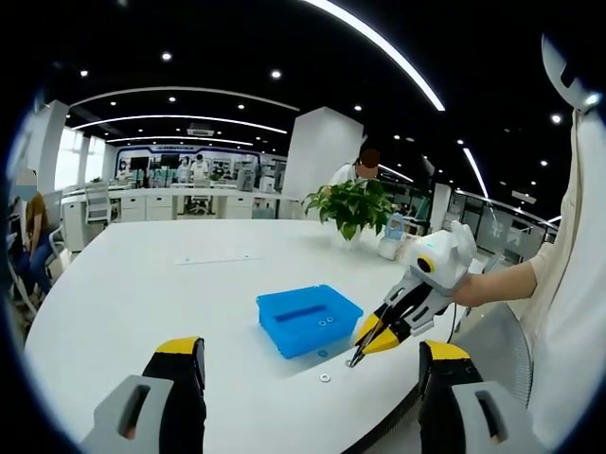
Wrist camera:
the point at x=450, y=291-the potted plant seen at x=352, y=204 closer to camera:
The point at x=450, y=291.
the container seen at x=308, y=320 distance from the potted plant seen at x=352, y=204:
515 millimeters.
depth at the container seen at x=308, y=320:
379 millimeters.
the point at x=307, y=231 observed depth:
1100 millimeters.
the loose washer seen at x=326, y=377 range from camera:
250 millimeters.
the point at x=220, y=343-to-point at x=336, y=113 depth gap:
2556 millimeters.
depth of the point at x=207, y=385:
190 millimeters.
